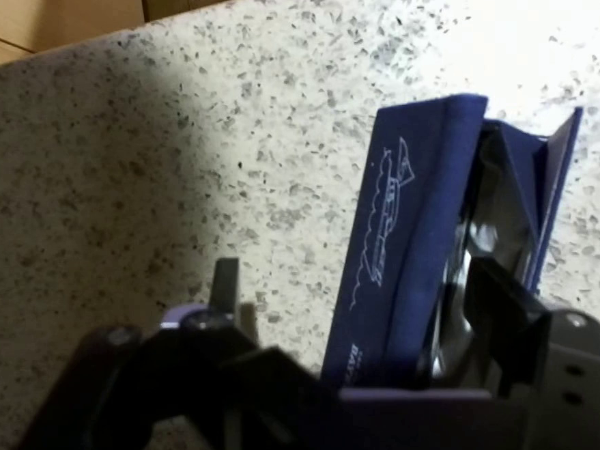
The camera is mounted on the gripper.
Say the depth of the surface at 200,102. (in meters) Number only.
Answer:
0.24
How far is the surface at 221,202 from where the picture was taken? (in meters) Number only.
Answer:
0.24
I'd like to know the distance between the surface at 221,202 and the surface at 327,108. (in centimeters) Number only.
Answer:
7
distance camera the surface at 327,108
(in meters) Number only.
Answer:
0.23
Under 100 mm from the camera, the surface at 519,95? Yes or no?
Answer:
no
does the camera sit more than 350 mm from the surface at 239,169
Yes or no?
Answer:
no
